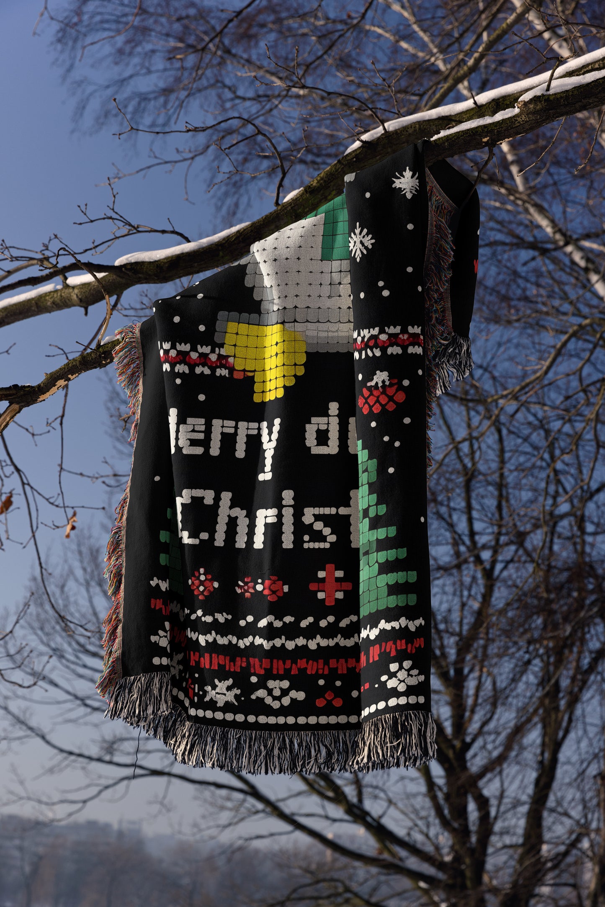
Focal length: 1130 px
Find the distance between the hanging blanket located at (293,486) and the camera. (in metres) 2.05
